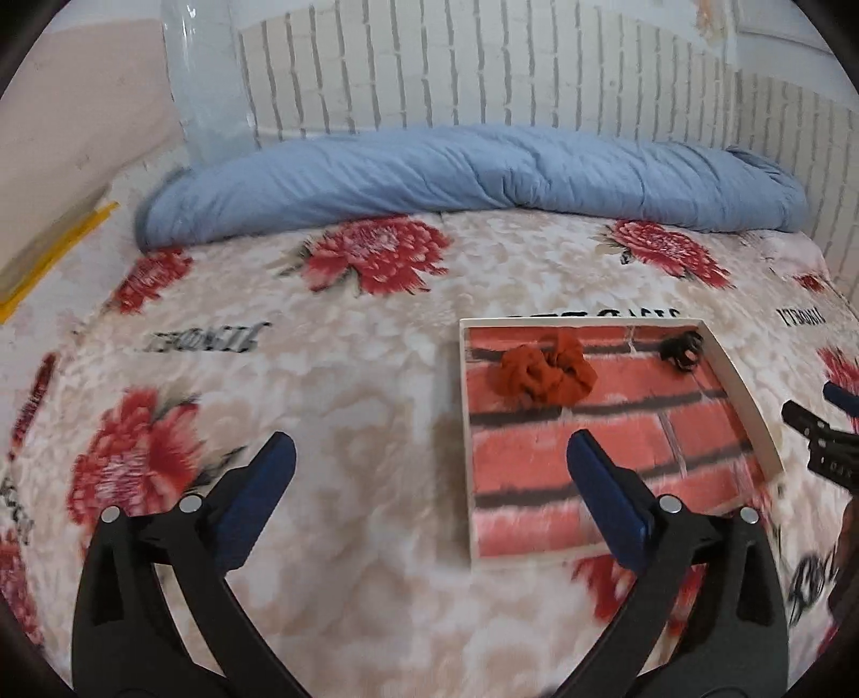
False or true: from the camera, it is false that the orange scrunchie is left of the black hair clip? false
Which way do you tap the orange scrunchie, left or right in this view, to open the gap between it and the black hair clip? left
